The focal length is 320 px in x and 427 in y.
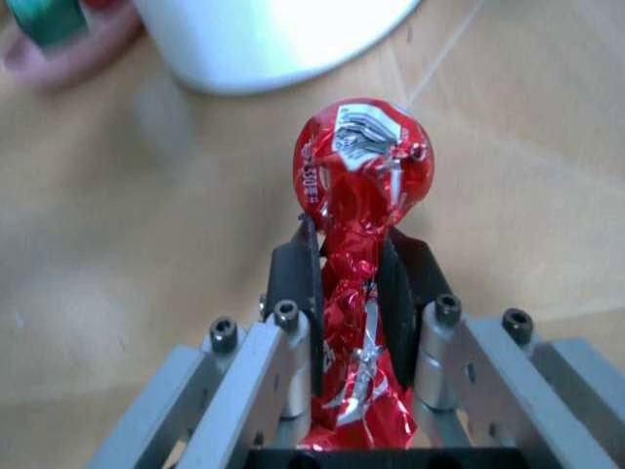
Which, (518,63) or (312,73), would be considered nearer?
(518,63)

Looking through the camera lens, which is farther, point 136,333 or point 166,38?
point 166,38

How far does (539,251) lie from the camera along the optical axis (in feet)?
0.569

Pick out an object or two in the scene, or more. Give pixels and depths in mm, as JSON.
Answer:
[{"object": "red wrapper", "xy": [363, 166], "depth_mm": 115}]

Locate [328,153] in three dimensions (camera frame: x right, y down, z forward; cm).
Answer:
(0.8, -2.4, 11.9)

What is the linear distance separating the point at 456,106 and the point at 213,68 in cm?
22.1

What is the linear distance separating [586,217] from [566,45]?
125mm

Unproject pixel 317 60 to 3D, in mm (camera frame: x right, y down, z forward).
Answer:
(9, -122, 288)

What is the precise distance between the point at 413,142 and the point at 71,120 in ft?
1.446

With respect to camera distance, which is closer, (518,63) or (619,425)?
(619,425)

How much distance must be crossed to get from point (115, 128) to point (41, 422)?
0.784 ft

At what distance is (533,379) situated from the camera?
6.4 cm

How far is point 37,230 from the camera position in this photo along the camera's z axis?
31.1cm

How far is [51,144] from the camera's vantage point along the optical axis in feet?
1.247

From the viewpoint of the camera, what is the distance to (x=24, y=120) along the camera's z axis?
423 mm

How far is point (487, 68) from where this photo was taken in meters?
0.245

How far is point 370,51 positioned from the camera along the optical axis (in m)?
0.293

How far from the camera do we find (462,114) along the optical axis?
0.231m
